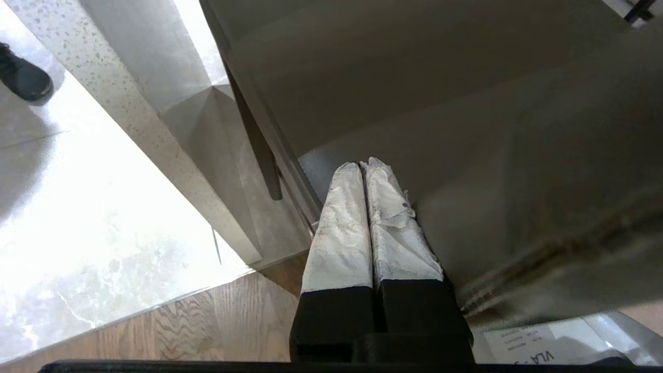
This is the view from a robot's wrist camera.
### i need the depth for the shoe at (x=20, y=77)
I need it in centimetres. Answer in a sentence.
The range from the camera to the shoe at (x=20, y=77) is 104.1 cm.

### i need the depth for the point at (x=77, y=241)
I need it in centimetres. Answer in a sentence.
The range from the camera to the point at (x=77, y=241) is 84.6 cm.

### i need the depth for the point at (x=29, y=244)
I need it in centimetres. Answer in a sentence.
The range from the camera to the point at (x=29, y=244) is 83.9 cm.

